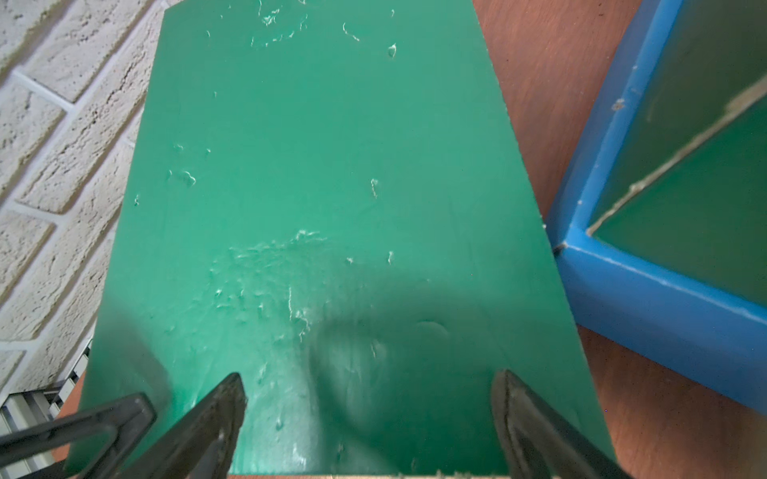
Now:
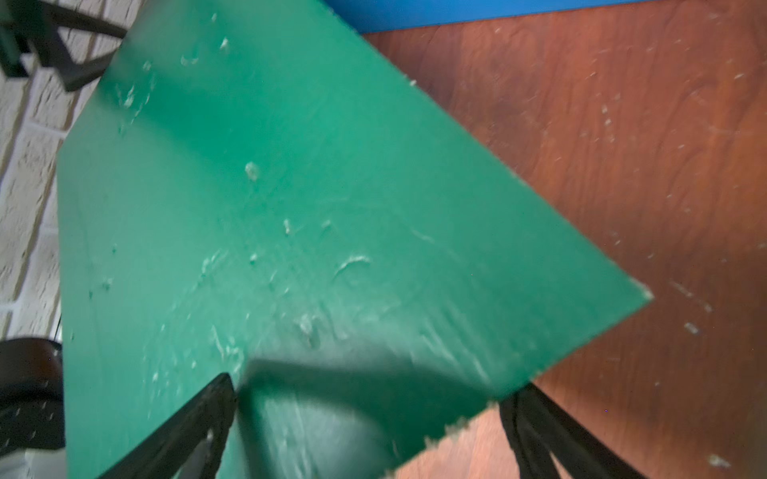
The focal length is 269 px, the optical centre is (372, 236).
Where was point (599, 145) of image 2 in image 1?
out of view
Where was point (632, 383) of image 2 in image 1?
out of view
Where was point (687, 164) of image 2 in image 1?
out of view
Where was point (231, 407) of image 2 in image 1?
on the gripper
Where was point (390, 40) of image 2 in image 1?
[614, 353]
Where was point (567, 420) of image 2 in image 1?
on the gripper
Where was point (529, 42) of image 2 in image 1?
out of view
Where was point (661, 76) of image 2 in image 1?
out of view
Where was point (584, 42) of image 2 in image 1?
out of view
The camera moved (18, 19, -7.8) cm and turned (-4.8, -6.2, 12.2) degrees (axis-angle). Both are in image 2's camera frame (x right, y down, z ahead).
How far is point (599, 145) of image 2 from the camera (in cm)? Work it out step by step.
In image 1: out of view, so can't triangulate
Depth by eye ≈ 16.7 cm
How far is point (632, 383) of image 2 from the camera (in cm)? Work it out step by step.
In image 1: out of view, so can't triangulate
Depth by eye ≈ 14.3 cm
